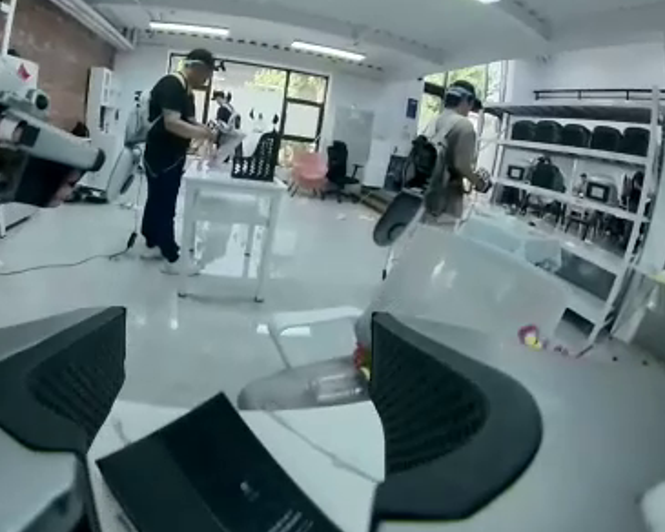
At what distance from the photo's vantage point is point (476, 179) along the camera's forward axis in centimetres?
183.3

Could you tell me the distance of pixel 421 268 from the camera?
82.9cm

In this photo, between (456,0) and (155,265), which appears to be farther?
(456,0)

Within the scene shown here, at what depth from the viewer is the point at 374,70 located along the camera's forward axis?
456.0 centimetres

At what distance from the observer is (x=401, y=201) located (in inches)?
75.01

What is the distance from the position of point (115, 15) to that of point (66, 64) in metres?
1.197

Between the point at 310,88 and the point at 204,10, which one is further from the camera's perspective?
the point at 310,88

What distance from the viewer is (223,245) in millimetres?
2381

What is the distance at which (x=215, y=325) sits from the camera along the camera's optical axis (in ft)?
4.909

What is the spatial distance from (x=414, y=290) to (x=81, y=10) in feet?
14.345

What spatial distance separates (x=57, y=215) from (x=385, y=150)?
18.332ft

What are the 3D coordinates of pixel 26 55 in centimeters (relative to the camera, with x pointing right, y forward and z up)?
(-314.1, 112.1, 205.9)

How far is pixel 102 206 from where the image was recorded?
2.331 metres

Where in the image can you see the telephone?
(226, 514)

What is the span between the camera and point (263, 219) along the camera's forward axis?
1.611m

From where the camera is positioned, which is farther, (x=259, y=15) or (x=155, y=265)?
(x=259, y=15)

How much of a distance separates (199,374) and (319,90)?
4.859 meters

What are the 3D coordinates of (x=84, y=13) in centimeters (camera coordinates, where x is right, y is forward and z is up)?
(-292.5, 150.5, 303.3)
